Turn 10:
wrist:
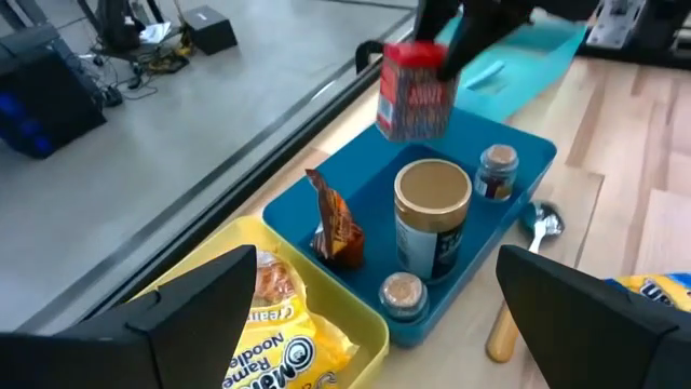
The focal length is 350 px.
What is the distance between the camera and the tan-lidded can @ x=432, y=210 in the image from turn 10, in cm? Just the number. 25.6
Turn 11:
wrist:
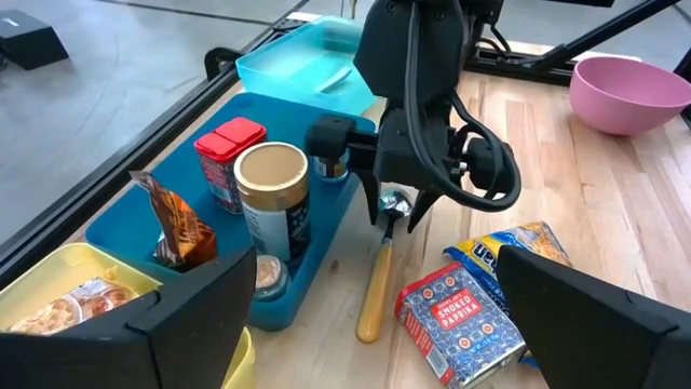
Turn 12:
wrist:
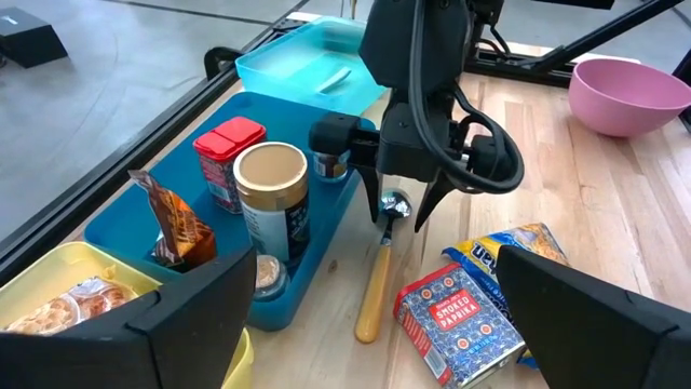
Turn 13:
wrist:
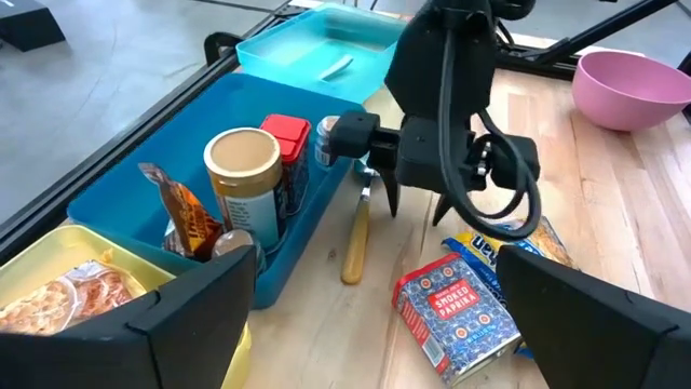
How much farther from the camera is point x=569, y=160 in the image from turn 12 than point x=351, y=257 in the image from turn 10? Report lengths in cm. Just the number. 13.9
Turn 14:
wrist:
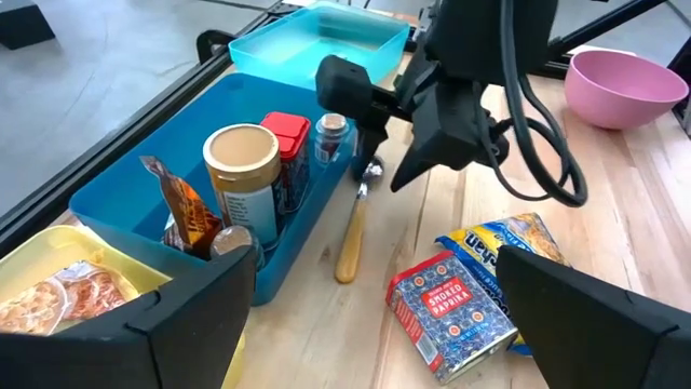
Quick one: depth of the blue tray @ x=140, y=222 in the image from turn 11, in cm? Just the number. 34.0
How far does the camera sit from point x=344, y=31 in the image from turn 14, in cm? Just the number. 65.8
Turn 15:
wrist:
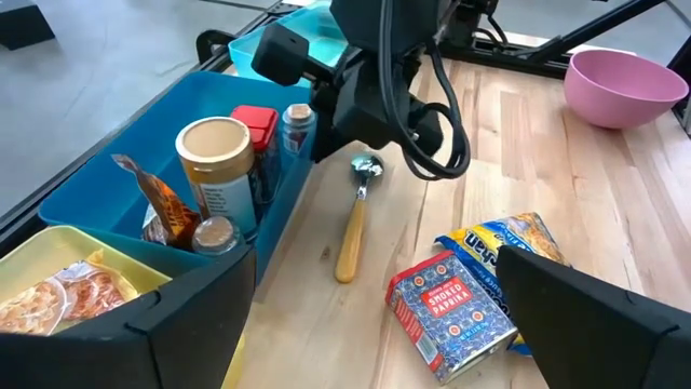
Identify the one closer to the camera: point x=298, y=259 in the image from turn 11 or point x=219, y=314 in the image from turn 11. point x=219, y=314 in the image from turn 11
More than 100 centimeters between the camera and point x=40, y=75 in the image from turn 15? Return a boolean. true
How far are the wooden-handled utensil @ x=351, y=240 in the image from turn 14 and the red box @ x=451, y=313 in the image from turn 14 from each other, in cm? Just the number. 12.5
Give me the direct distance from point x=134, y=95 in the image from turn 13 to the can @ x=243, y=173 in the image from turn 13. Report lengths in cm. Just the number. 240.9
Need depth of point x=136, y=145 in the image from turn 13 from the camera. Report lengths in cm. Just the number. 43.7
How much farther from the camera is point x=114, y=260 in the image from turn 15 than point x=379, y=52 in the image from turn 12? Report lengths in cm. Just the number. 3.3
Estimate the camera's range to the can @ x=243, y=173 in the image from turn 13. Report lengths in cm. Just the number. 25.7
